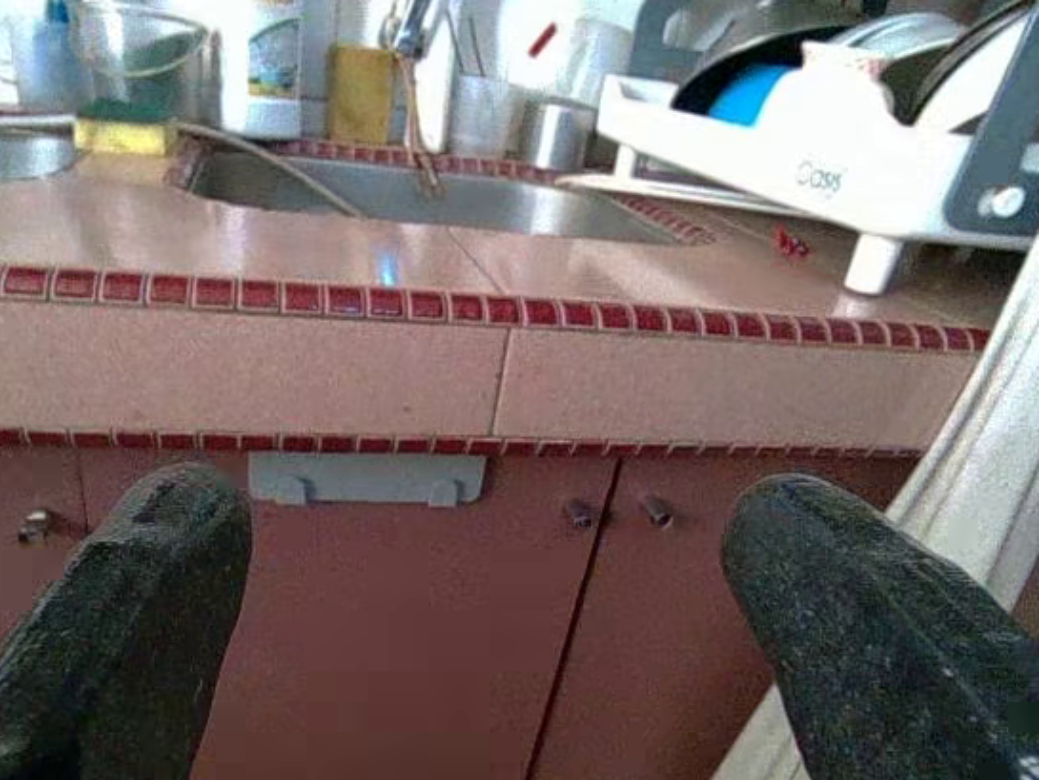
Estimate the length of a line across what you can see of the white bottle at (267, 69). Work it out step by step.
Real span ≈ 7.2 cm
Opposite edges: (222, 69), (300, 69)
Apparent span = 300 - 222 = 78 px
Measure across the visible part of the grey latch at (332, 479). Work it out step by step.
Real span ≈ 13.8 cm
Opposite edges: (248, 478), (481, 481)
Apparent span = √((481 - 248)² + (481 - 478)²) = 233 px
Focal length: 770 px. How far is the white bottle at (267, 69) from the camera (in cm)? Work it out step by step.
Depth = focal length × real span / apparent span = 770 × 7.2 / 78 = 71.1 cm
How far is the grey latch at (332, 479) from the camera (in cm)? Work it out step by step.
Depth = focal length × real span / apparent span = 770 × 13.8 / 233 = 45.6 cm
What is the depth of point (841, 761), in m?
0.076
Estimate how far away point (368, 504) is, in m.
0.474
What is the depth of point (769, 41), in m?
0.699
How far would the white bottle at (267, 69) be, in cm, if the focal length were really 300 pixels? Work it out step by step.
Depth = focal length × real span / apparent span = 300 × 7.2 / 78 = 27.7 cm
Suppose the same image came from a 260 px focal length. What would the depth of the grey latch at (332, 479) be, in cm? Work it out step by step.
Depth = focal length × real span / apparent span = 260 × 13.8 / 233 = 15.4 cm
